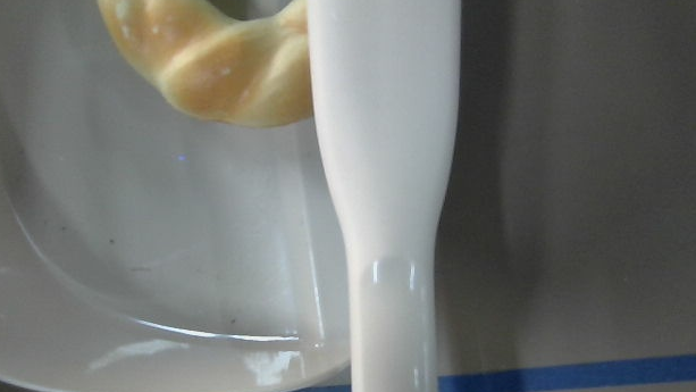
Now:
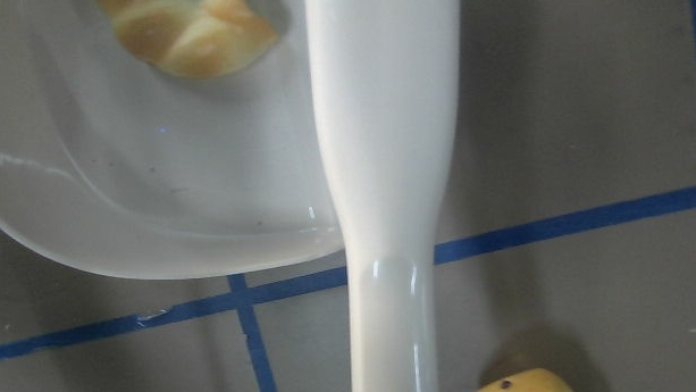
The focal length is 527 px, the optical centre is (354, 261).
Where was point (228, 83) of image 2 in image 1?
[212, 153]
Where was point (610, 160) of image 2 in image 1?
[669, 306]
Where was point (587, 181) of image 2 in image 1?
[638, 327]
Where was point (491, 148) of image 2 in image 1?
[522, 271]
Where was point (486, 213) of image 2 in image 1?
[508, 348]
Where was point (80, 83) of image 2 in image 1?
[38, 129]
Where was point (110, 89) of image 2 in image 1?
[72, 141]
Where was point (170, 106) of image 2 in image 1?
[140, 171]
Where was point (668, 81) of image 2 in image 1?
out of view
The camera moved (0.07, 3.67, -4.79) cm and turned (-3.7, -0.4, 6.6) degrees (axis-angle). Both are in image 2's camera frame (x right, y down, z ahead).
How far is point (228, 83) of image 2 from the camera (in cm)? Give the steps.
Same point in image 1: (212, 153)
Lens distortion: small
With the camera's turn undone = (212, 153) rotated by (3.7, 0.4, -6.6) degrees = (200, 135)
Shift in y = 135 - 83 = 52 px
Pixels from centre = 135 - 261 = -126 px
Depth = (focal length * move down - pixels from centre * move ahead) / shift = (527 * 3.67 - (-126) * (-4.79)) / 52 = (1934.09 - 603.54) / 52 = 1330.55 / 52 = 25.6 cm
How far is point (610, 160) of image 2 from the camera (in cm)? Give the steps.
Same point in image 1: (669, 306)
Lens distortion: small
With the camera's turn undone = (669, 306) rotated by (3.7, 0.4, -6.6) degrees = (675, 235)
Shift in y = 235 - 160 = 75 px
Pixels from centre = 235 - 261 = -26 px
Depth = (focal length * move down - pixels from centre * move ahead) / shift = (527 * 3.67 - (-26) * (-4.79)) / 75 = (1934.09 - 124.54) / 75 = 1809.55 / 75 = 24.1 cm
